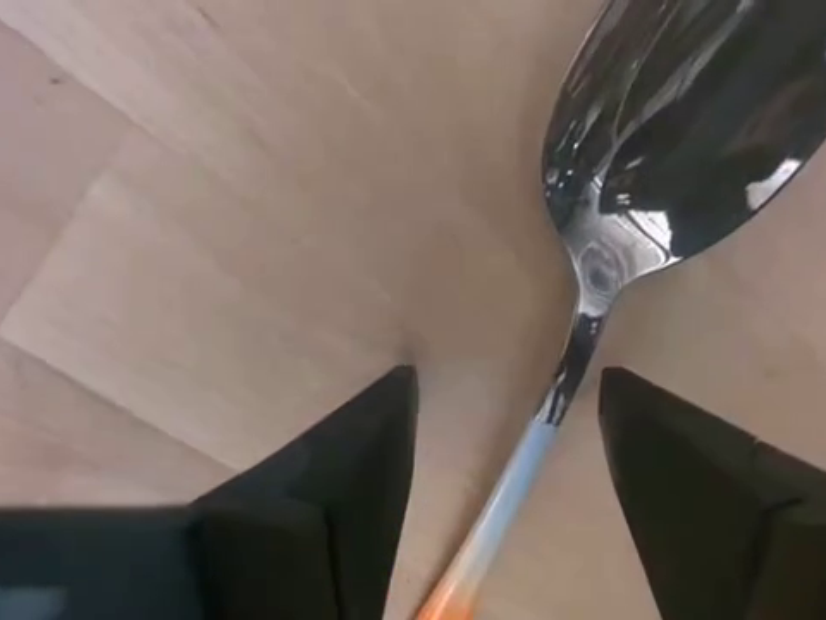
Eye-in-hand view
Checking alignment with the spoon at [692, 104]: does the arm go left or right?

right

